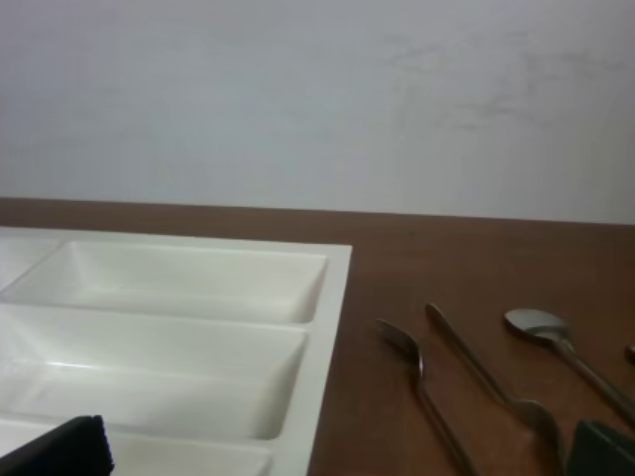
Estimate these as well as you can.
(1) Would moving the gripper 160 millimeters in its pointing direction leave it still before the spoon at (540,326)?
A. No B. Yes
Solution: B.
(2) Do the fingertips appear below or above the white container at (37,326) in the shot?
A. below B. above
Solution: A.
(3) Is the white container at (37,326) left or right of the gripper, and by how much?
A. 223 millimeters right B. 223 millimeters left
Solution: B.
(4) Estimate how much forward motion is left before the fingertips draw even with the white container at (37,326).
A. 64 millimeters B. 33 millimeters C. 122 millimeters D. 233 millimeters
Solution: D.
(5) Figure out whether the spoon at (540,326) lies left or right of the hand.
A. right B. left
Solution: A.
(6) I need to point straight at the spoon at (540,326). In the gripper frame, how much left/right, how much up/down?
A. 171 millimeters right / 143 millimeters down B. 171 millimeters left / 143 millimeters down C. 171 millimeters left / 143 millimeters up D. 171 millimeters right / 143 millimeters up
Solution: A.
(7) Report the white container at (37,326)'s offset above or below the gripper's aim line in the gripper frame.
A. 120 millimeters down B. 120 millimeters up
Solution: A.
